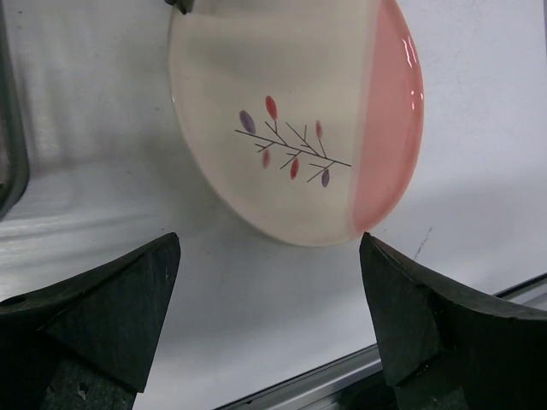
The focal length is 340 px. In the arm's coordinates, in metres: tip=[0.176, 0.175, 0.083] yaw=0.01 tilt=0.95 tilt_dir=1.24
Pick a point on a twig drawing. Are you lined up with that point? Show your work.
Twig drawing: at (304, 149)
Where the gripper would land if lowered vertically: (223, 231)
Gap right in the picture ≈ 0.061 m
Gap up in the picture ≈ 0.058 m
Picture right, in the arm's axes = (cos(yaw), sin(yaw)) = (cos(0.01), sin(0.01)) = (1.000, 0.010)
Picture up, in the arm's axes = (-sin(yaw), cos(yaw)) = (-0.010, 1.000)
Move = gap right × picture right + gap up × picture up = 0.061 × (1.000, 0.010) + 0.058 × (-0.010, 1.000) = (0.060, 0.059) m
New position = tip + move = (0.176, 0.175) + (0.060, 0.059) = (0.236, 0.234) m
Length of the move = √(0.060² + 0.059²) = 0.084 m
Lined up (within 0.02 m)? 0.084 ≥ 0.02, so no
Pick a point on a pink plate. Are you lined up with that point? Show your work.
Pink plate: at (299, 94)
Where the gripper would land if lowered vertically: (223, 231)
Gap right in the picture ≈ 0.056 m
Gap up in the picture ≈ 0.097 m
Picture right, in the arm's axes = (cos(yaw), sin(yaw)) = (cos(0.01), sin(0.01)) = (1.000, 0.010)
Picture up, in the arm's axes = (-sin(yaw), cos(yaw)) = (-0.010, 1.000)
Move = gap right × picture right + gap up × picture up = 0.056 × (1.000, 0.010) + 0.097 × (-0.010, 1.000) = (0.055, 0.098) m
New position = tip + move = (0.176, 0.175) + (0.055, 0.098) = (0.231, 0.273) m
Length of the move = √(0.055² + 0.098²) = 0.112 m
Lined up (within 0.02 m)? 0.112 ≥ 0.02, so no
